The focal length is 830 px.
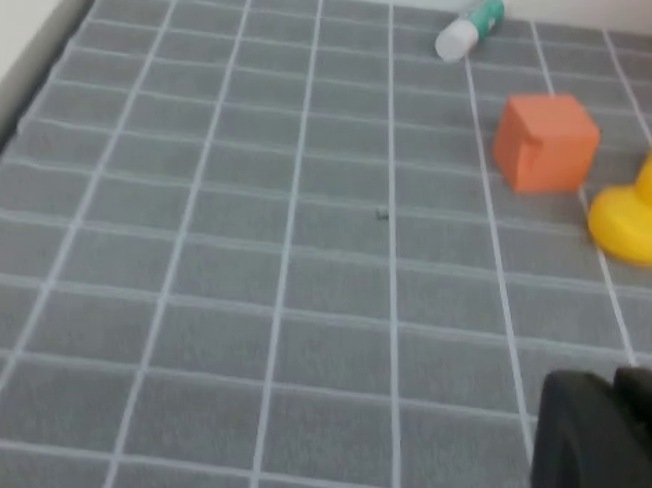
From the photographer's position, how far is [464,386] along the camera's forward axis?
1.166 ft

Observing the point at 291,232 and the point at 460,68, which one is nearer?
the point at 291,232

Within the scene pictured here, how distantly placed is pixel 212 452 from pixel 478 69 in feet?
1.149

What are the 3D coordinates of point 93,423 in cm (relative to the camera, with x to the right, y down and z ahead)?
(-8.9, 6.9, 31.8)

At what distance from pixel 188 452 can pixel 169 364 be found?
4.3 cm

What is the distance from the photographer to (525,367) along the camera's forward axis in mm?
368

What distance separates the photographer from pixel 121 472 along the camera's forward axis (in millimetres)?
304

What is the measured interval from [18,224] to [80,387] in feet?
0.354

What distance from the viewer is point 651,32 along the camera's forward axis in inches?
24.47

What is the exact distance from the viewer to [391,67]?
21.94 inches

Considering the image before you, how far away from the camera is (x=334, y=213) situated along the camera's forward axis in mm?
433

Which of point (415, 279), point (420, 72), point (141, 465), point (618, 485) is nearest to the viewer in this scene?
point (618, 485)

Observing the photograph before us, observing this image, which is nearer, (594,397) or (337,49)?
(594,397)

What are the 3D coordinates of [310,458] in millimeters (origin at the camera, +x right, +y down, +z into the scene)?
(-6, 81, 319)

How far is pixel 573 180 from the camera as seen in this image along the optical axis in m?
0.467

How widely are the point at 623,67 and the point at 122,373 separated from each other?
0.423 meters

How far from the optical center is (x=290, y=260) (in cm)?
40.2

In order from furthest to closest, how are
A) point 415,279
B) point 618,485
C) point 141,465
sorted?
1. point 415,279
2. point 141,465
3. point 618,485

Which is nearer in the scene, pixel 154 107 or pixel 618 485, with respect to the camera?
pixel 618 485

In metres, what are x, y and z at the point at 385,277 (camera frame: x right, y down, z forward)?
(0.028, 0.016, 0.400)

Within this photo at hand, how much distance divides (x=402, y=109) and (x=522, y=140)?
9.1 cm

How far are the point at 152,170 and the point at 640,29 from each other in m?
0.384

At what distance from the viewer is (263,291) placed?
0.384 metres
